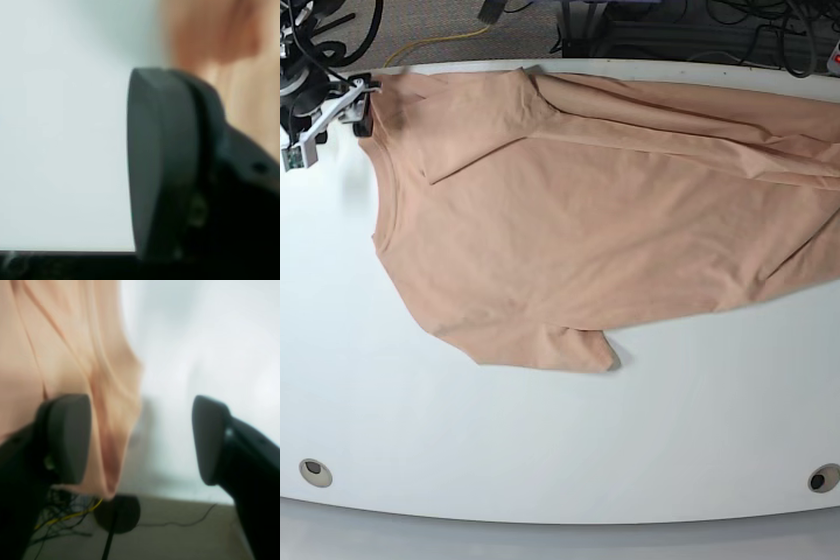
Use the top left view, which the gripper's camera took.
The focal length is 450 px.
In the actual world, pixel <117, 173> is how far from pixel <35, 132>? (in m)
Somewhere around 0.046 m.
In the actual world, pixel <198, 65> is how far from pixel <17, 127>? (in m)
Somewhere around 0.094 m.
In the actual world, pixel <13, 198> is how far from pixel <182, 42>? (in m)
Somewhere around 0.115 m.
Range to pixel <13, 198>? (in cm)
Around 22.6 cm.
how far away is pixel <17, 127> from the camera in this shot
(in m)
0.221 m, roughly.
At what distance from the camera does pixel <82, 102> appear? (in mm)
Roughly 221 mm from the viewpoint.
